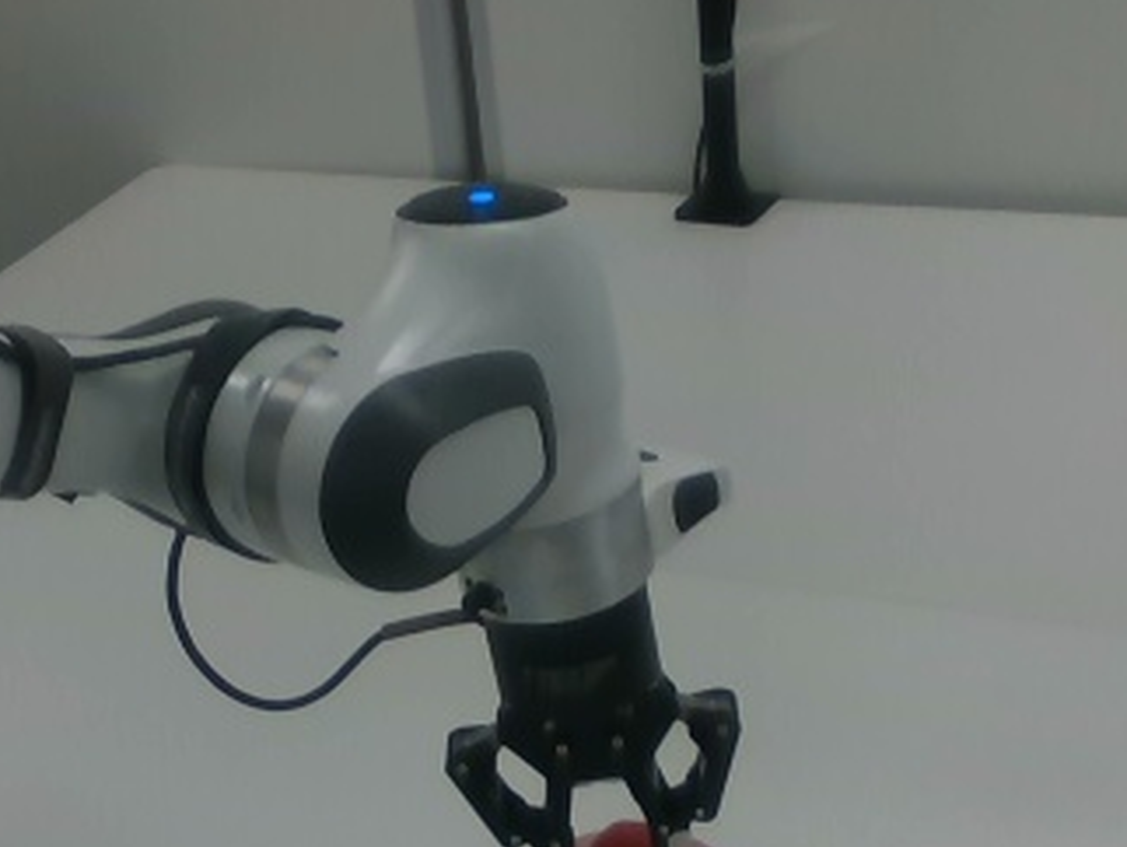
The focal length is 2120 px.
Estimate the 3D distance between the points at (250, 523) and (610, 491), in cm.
15.6
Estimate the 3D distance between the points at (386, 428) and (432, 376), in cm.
3.1
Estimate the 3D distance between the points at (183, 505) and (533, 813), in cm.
25.0
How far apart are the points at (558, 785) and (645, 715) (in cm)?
5.3
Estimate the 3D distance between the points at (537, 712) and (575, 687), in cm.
2.3
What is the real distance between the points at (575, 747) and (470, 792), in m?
0.054
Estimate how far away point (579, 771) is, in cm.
97.6
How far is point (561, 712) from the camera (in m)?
0.929
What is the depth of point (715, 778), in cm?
97.3
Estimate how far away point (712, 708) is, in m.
0.963
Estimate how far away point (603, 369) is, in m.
0.857
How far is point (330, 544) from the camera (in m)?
0.798
